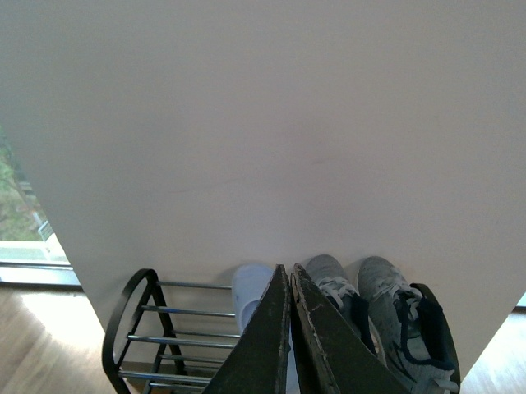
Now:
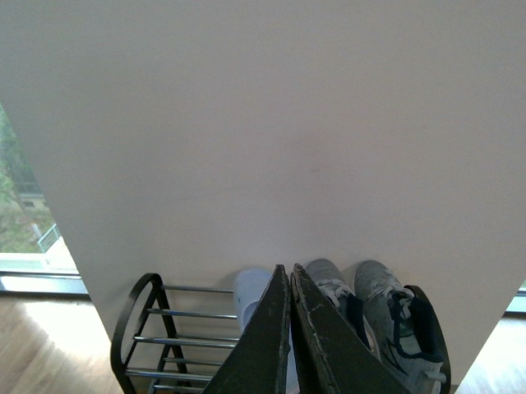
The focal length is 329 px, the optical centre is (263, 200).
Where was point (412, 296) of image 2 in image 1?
[420, 297]
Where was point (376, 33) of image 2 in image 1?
[389, 11]
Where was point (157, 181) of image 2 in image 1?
[150, 173]
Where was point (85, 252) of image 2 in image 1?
[77, 246]
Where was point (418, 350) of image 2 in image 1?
[427, 355]
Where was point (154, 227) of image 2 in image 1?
[149, 221]
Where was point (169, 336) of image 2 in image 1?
[165, 333]
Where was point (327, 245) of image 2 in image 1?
[330, 240]
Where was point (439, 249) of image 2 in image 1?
[447, 245]
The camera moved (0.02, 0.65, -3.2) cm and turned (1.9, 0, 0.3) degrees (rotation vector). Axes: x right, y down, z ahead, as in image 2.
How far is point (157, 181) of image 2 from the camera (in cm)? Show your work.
In image 1: (150, 173)
Lens distortion: small
With the camera's turn undone = (150, 173) rotated by (-1.9, 0, -0.3) degrees = (150, 185)
Shift in x = 150 − 157 = -7 px, too small to triangulate
Depth by eye ≈ 56.2 cm
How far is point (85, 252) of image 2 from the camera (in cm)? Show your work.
In image 1: (77, 246)
Lens distortion: small
With the camera's turn undone = (77, 246) rotated by (-1.9, 0, -0.3) degrees = (76, 258)
Shift in x = 76 − 85 = -9 px, too small to triangulate
Depth by eye ≈ 67.2 cm
